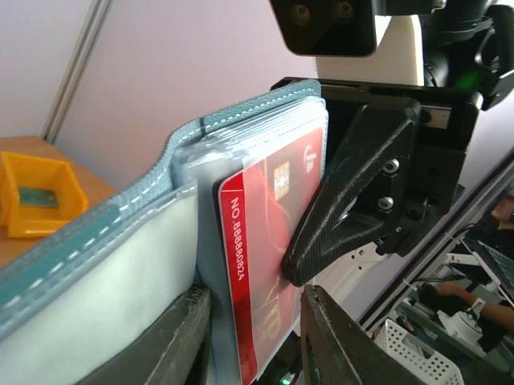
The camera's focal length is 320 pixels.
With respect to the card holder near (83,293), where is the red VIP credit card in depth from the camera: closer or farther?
farther
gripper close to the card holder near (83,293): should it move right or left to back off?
right
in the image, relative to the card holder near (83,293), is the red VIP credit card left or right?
right
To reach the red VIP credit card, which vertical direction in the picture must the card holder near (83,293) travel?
up
